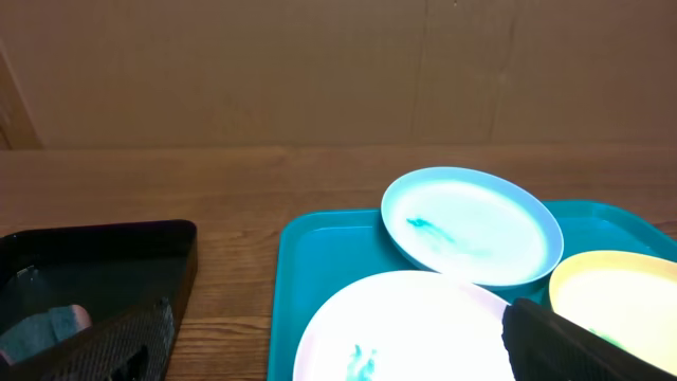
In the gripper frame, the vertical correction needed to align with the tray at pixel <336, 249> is 6 inches down.
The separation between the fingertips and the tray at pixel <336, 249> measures 11 inches.
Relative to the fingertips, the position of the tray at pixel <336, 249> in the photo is higher.
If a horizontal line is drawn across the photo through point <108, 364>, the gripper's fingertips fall above it.
